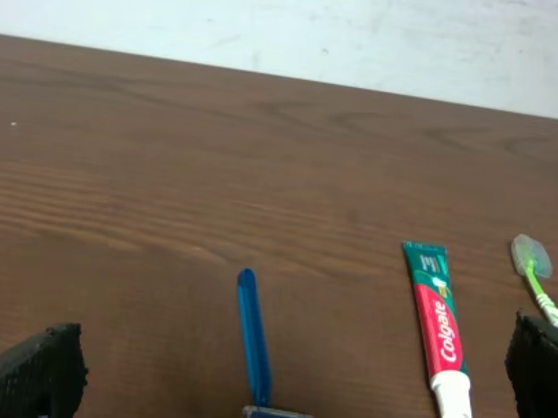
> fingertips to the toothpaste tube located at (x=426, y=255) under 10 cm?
No
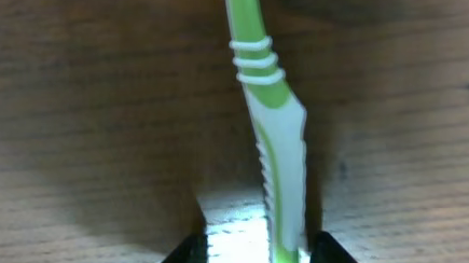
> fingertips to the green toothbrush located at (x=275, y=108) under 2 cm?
No
